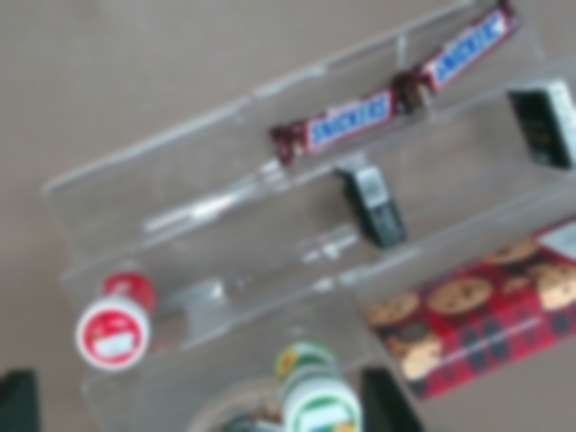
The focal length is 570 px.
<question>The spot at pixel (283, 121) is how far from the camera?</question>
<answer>22.5 in</answer>
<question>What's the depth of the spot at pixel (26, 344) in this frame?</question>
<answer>23.0 in</answer>
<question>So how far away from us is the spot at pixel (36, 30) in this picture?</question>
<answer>20.7 in</answer>
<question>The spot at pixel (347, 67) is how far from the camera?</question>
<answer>22.6 in</answer>
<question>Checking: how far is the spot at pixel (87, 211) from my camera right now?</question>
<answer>22.2 in</answer>
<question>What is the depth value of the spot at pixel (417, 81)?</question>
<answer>20.2 in</answer>
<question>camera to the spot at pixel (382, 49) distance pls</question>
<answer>22.7 in</answer>
